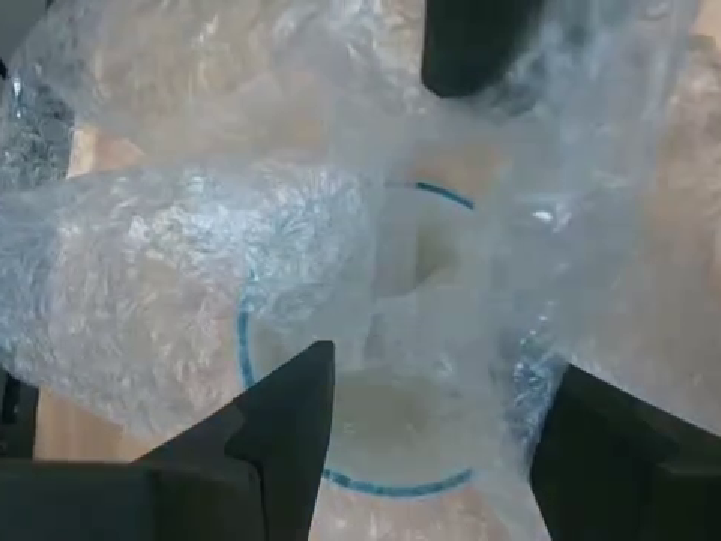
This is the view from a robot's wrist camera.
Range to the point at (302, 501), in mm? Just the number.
77
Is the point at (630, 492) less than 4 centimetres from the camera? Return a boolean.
False
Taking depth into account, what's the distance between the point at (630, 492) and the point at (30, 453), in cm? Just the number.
24.2
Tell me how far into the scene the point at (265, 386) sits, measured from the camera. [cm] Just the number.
7.8
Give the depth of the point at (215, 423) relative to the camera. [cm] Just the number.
6.6
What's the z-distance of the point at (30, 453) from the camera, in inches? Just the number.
8.4
